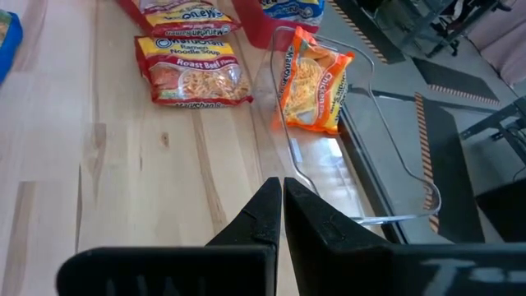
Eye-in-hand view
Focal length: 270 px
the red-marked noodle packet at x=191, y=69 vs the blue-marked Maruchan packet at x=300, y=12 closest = the red-marked noodle packet
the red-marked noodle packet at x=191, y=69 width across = 14.0 centimeters
